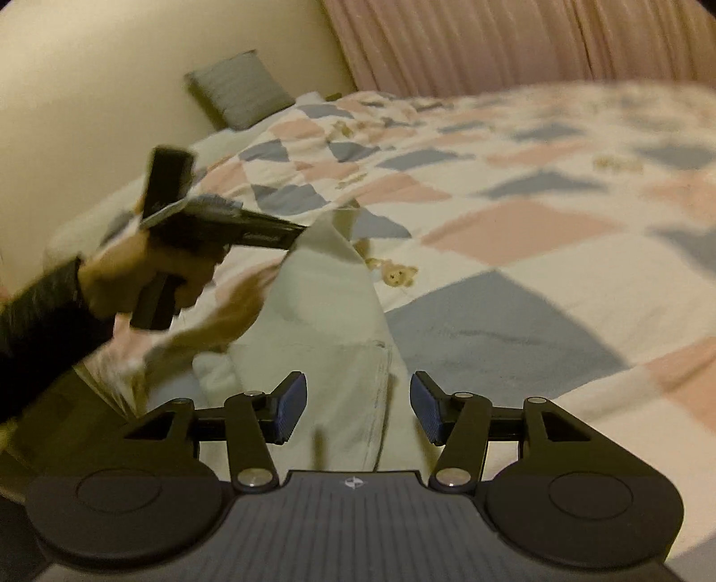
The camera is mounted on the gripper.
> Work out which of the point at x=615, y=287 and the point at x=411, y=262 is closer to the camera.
point at x=615, y=287
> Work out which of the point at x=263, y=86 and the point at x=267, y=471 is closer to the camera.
point at x=267, y=471
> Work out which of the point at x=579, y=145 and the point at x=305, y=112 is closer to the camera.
point at x=579, y=145
